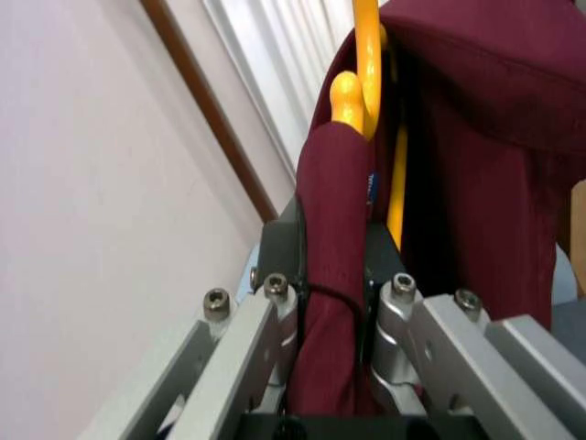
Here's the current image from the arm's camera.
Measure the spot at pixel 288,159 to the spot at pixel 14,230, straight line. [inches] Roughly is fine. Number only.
38

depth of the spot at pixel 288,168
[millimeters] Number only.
1319

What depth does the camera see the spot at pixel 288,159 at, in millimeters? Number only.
1286

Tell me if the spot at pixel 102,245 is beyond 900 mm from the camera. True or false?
false

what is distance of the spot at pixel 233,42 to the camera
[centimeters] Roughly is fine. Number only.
106

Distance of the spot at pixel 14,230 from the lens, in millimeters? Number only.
429

